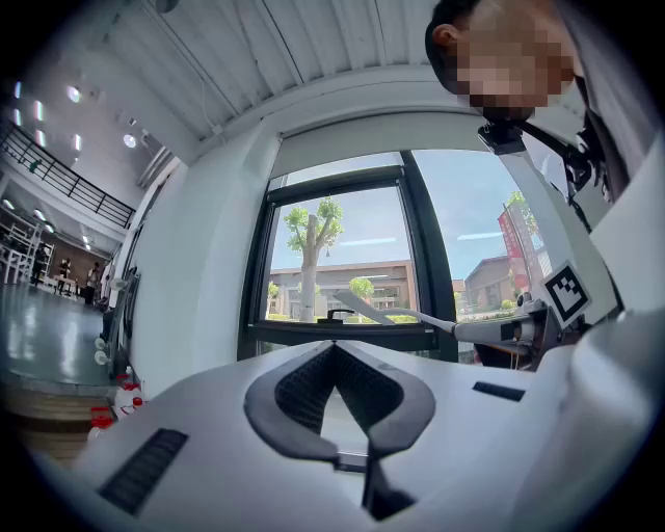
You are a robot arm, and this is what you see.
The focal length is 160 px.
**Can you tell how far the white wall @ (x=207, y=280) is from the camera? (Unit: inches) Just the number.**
24.6

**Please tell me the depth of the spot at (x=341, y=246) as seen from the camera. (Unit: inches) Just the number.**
34.3

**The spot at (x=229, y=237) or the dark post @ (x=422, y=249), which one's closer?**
dark post @ (x=422, y=249)

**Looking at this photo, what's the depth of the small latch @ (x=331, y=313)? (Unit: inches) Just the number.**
29.0

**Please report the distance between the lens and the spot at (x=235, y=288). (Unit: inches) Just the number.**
30.9

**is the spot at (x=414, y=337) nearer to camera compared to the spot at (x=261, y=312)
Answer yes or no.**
yes

